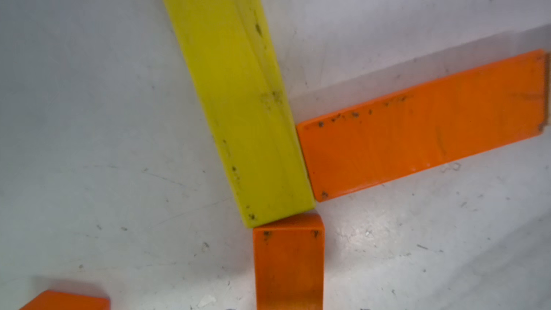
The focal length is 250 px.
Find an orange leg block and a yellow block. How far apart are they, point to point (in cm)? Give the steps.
Orange leg block: at (289, 266), depth ≈ 9.8 cm
Yellow block: at (245, 95), depth ≈ 8.0 cm
Gap in the image plane ≈ 6.0 cm
Depth gap = 9.8 − 8.0 = 1.8 cm
Distance = √(gap in the image plane² + depth gap²) = √(6.0² + 1.8²) = 6.3 cm
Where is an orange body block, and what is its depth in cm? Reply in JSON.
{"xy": [423, 122], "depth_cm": 8.6}
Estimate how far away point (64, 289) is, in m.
0.112
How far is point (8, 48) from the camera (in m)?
0.086
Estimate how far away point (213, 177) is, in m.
0.102
